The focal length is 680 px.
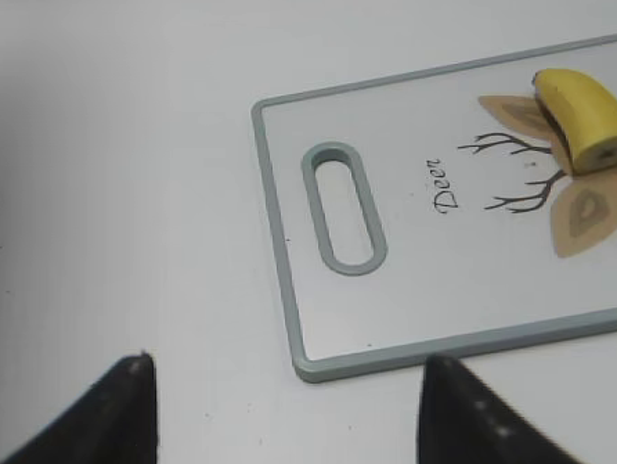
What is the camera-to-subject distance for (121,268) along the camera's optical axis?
41.0cm

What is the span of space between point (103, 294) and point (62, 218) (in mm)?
72

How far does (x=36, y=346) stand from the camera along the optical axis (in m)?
0.380

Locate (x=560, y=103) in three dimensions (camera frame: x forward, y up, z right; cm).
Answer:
(42.8, 7.9, 15.4)

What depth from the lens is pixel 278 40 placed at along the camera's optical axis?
537mm

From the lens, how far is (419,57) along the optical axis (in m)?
0.509

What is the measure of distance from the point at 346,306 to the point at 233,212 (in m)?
0.103

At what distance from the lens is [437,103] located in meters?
0.471

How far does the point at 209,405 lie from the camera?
1.153 feet

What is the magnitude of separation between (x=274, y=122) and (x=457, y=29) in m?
0.165

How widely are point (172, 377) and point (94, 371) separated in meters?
0.044

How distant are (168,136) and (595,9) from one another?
1.094 ft

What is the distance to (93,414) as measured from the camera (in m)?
0.094

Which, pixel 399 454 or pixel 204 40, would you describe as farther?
pixel 204 40

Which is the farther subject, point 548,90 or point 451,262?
point 548,90

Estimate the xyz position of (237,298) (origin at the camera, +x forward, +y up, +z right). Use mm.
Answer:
(390, -38, -41)

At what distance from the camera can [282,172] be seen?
0.443 meters

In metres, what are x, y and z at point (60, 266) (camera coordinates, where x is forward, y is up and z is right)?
(0.415, -0.021, -0.154)

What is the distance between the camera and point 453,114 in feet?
1.520

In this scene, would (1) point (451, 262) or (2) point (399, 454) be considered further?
(1) point (451, 262)

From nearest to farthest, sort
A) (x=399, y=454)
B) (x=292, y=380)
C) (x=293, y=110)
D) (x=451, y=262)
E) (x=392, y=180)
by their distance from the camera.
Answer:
(x=399, y=454) → (x=292, y=380) → (x=451, y=262) → (x=392, y=180) → (x=293, y=110)

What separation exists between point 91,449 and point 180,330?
0.982ft

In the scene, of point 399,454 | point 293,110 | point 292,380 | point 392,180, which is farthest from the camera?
point 293,110
